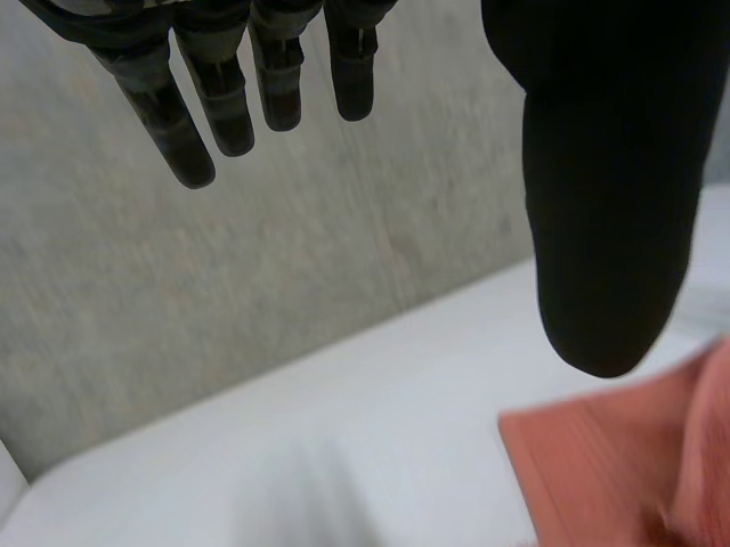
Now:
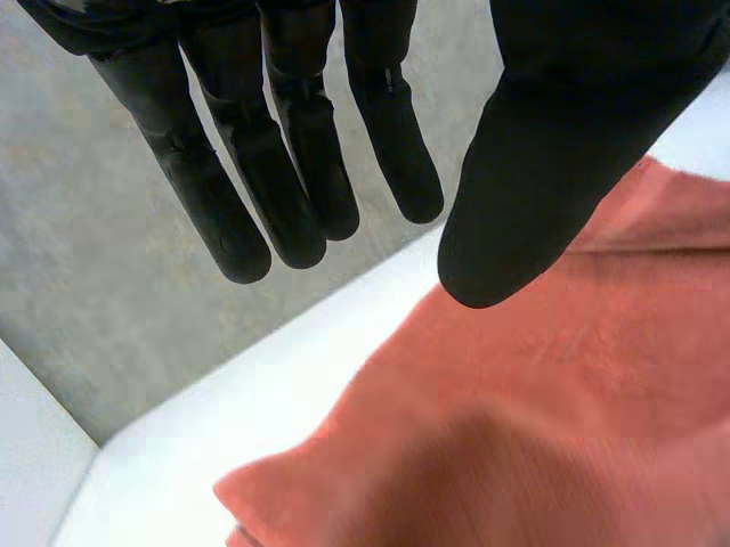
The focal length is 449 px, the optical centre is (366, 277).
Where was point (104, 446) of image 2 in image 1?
[35, 481]
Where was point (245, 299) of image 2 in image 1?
[240, 331]
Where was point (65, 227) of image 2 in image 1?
[46, 215]
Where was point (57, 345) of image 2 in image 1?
[5, 352]
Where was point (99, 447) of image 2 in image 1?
[29, 482]
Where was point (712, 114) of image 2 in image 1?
out of view
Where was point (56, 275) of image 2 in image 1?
[22, 269]
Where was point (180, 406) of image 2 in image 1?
[140, 450]
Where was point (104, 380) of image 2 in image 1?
[54, 401]
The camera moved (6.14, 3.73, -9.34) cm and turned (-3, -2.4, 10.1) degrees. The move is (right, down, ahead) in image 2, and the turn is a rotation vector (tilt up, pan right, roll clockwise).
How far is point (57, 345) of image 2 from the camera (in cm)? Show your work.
In image 1: (5, 352)
Lens distortion: small
Corrected for the turn = (5, 352) rotated by (3, 2.4, -10.1) degrees = (54, 384)
Shift in y = 384 - 345 = 39 px
Pixels from centre = 384 - 277 = 107 px
Depth = (focal length × move down - pixels from centre × move ahead) / shift = (449 × 3.73 - 107 × (-9.34)) / 39 = (1674.77 - (-999.38)) / 39 = 2674.15 / 39 = 68.6 cm
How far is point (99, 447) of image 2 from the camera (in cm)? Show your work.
In image 1: (29, 482)
Lens distortion: small
Corrected for the turn = (29, 482) rotated by (3, 2.4, -10.1) degrees = (102, 500)
Shift in y = 500 - 447 = 53 px
Pixels from centre = 500 - 277 = 223 px
Depth = (focal length × move down - pixels from centre × move ahead) / shift = (449 × 3.73 - 223 × (-9.34)) / 53 = (1674.77 - (-2082.82)) / 53 = 3757.59 / 53 = 70.9 cm
